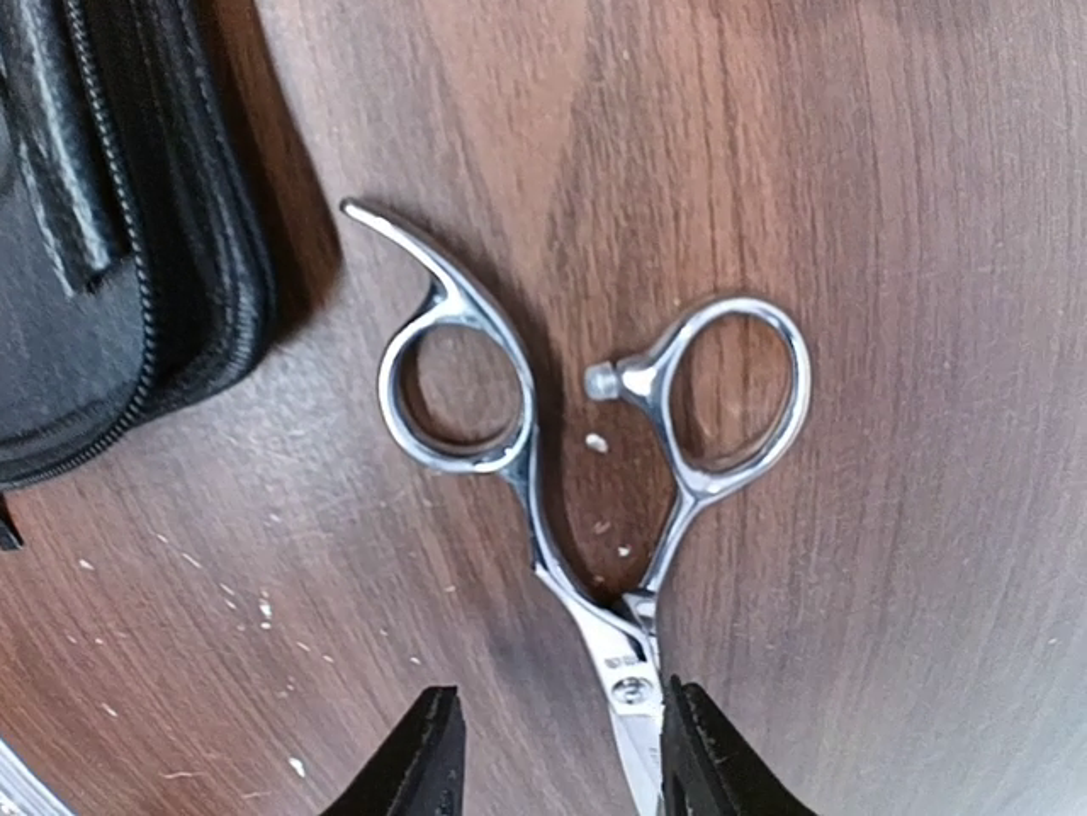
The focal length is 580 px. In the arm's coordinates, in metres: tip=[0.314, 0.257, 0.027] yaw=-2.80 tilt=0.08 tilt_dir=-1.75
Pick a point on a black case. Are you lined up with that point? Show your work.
Black case: pixel (157, 179)
Going straight down, the gripper lands at: (557, 655)
Offset right in the image ≈ -0.050 m
Offset up in the image ≈ 0.092 m
Image right, in the arm's axes = (cos(yaw), sin(yaw)) = (cos(-2.80), sin(-2.80)) = (-0.942, -0.335)
Image up, in the arm's axes = (-sin(yaw), cos(yaw)) = (0.335, -0.942)
Move = offset right × image right + offset up × image up = -0.050 × (-0.942, -0.335) + 0.092 × (0.335, -0.942) = (0.078, -0.070) m
Target = tip + move = (0.314, 0.257) + (0.078, -0.070) = (0.392, 0.187) m
Distance to move = √(0.078² + (-0.070)²) = 0.105 m
Lined up (within 0.02 m)? 0.105 ≥ 0.02, so no
